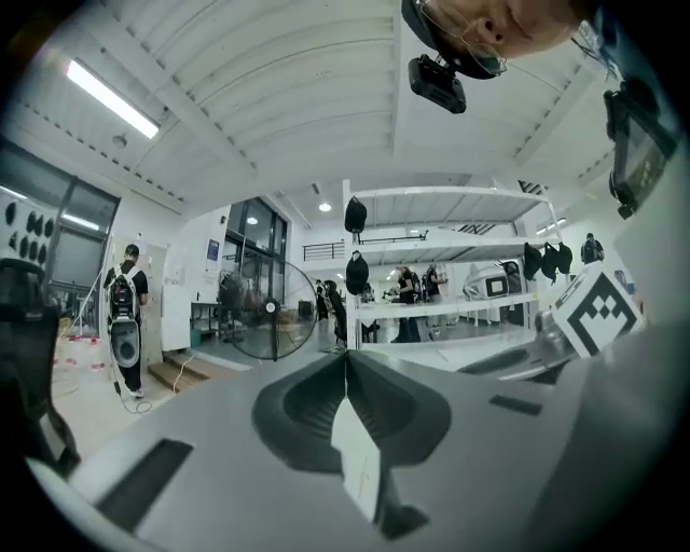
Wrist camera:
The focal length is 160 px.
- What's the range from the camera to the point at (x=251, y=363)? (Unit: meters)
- 1.843m
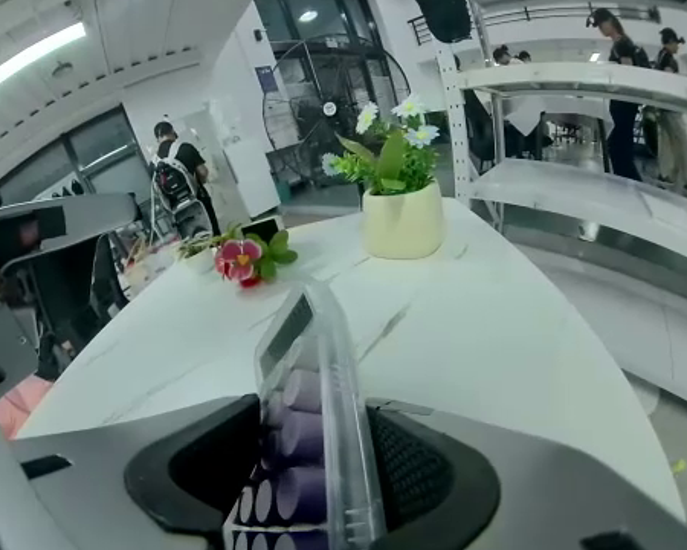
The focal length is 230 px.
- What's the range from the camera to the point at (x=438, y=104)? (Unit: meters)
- 4.940m
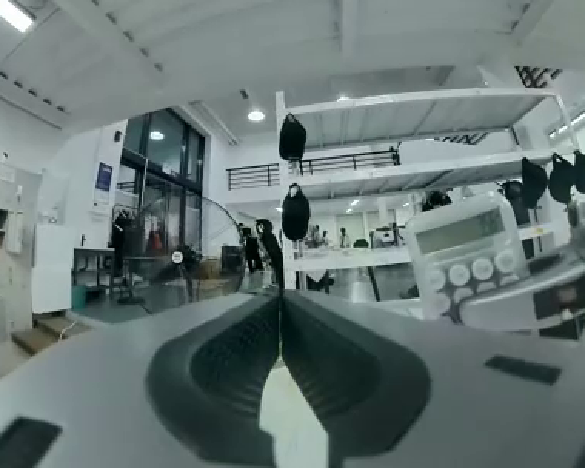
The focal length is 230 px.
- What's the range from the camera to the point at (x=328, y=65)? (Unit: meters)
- 1.743m
